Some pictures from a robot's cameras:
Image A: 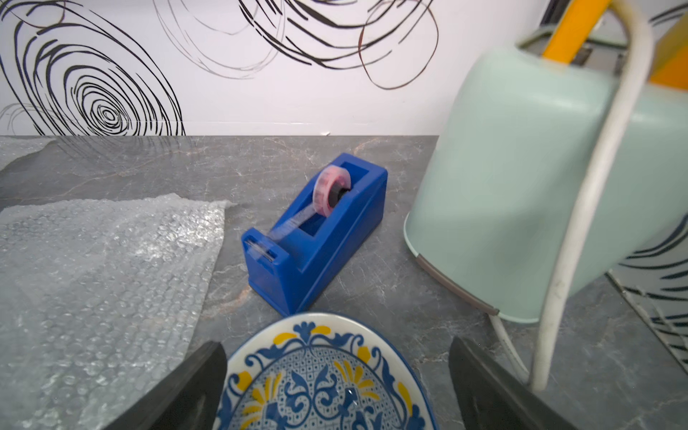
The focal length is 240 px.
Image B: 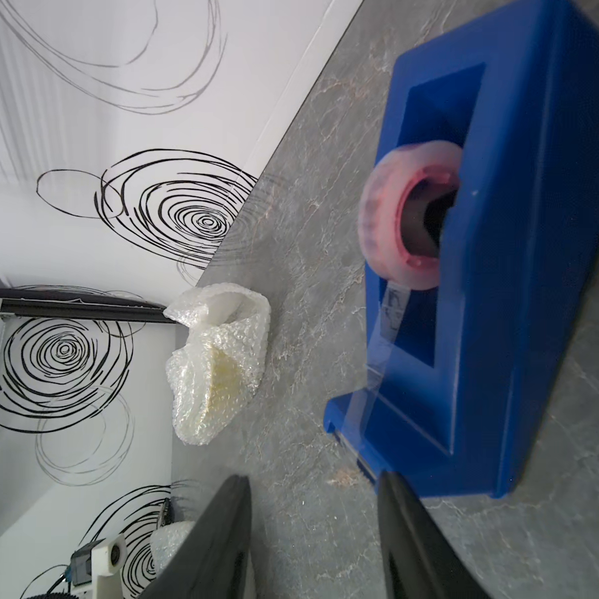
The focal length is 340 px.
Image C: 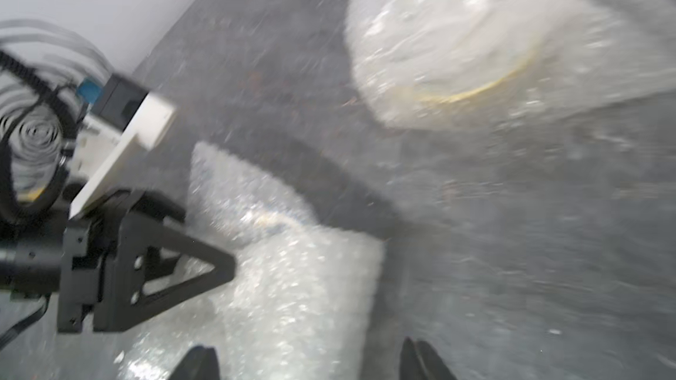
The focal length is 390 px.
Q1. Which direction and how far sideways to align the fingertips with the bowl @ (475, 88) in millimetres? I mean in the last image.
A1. My estimate is 106 mm right.

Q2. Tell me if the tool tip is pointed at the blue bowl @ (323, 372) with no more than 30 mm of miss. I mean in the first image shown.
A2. No.

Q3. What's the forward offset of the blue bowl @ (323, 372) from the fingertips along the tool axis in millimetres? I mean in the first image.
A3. Looks like 30 mm.

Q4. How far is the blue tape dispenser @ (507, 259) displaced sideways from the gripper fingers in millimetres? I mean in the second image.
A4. It's 57 mm right.

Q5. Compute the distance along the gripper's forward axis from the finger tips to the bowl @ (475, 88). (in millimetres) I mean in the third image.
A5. 180 mm.

